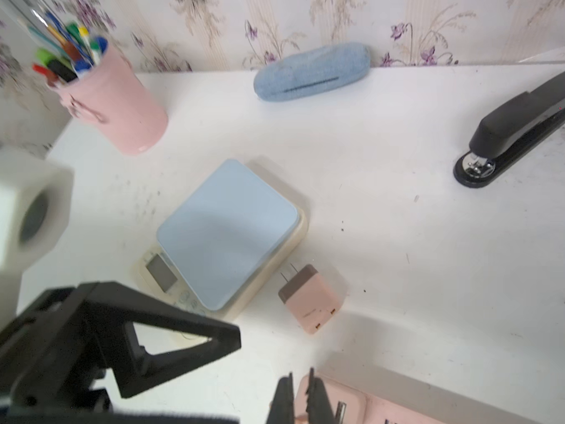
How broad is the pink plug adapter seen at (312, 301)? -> Around 40 mm.
